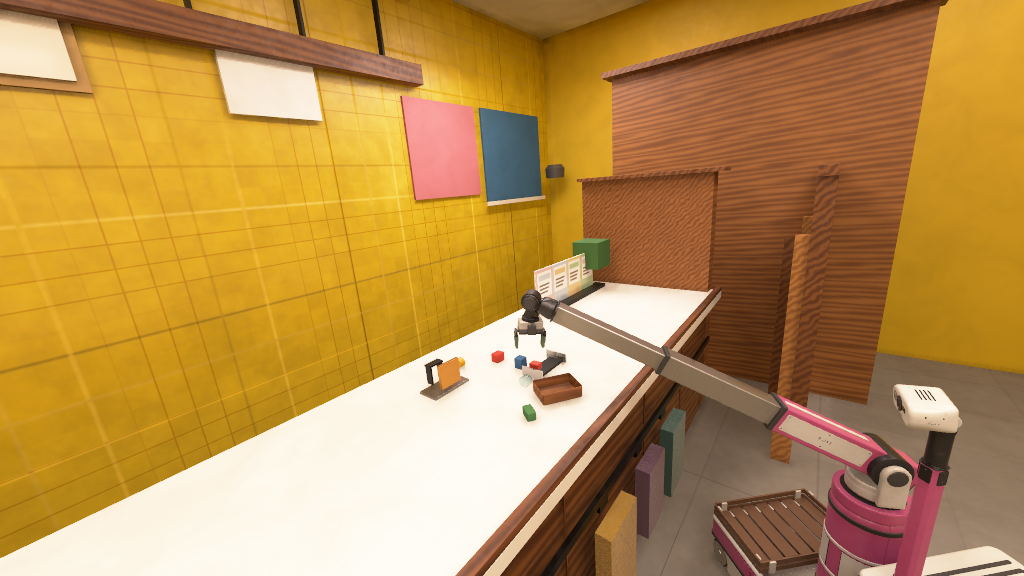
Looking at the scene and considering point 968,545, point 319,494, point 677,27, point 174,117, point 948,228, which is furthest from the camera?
point 677,27

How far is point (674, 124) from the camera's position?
3.489 m

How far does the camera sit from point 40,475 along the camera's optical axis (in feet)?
7.128

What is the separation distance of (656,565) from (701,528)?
1.254 feet

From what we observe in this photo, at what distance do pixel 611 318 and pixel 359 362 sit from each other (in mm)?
2461

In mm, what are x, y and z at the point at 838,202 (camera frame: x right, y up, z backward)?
(2519, 660, -2918)

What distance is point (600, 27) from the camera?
4861 mm

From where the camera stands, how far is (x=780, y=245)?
3.215 metres

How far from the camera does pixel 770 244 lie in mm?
3257

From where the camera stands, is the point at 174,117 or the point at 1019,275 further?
the point at 1019,275

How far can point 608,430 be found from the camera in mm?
1487

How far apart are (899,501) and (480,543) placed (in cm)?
140.8

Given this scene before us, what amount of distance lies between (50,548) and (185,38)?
272.2 centimetres

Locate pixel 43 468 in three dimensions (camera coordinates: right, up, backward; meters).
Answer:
(-2.698, -1.040, -2.179)

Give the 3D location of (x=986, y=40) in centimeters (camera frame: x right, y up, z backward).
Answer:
(383.5, 200.0, -305.7)

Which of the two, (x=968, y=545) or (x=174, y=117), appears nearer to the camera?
(x=968, y=545)

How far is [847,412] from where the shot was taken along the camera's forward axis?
9.987 feet

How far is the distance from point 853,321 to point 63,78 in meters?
5.462

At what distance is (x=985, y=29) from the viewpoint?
304.7 centimetres

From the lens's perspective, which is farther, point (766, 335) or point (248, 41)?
point (766, 335)

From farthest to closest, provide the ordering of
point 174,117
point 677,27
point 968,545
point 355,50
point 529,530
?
1. point 677,27
2. point 355,50
3. point 174,117
4. point 968,545
5. point 529,530

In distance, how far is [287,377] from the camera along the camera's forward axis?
316.7 cm

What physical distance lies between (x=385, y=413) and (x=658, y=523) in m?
1.711
